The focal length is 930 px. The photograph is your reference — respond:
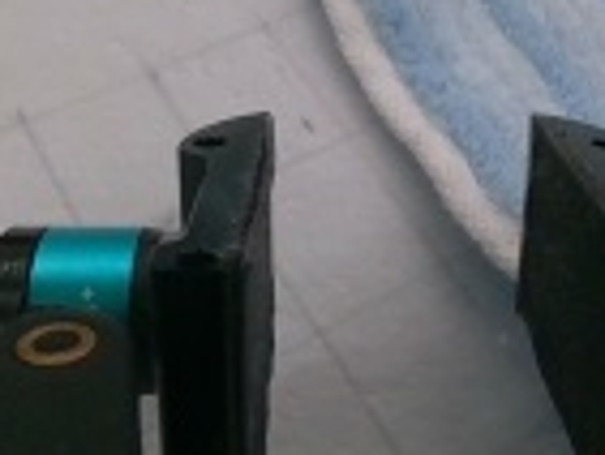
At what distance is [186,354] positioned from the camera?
0.243 ft

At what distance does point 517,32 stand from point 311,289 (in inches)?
2.32

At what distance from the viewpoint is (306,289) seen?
0.12m

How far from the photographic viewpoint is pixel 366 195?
0.431 ft

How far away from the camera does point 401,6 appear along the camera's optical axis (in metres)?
0.15

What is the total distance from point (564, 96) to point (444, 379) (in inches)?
2.03

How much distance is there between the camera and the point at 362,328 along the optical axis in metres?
0.12

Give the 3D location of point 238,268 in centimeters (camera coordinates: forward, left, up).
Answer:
(7.2, 0.5, -0.3)

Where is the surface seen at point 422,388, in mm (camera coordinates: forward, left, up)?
(118, -15, -20)

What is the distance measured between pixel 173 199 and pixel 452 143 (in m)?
0.04

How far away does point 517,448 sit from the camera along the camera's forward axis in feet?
0.38

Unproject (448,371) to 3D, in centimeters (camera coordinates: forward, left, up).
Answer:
(11.9, -1.8, -1.8)

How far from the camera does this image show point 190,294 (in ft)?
0.24

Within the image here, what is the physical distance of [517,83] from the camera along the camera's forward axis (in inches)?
5.66

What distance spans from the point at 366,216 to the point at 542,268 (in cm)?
3.8

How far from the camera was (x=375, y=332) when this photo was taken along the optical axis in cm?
12.1

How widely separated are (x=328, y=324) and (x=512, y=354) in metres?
0.02

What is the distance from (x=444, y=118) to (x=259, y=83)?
0.03 meters
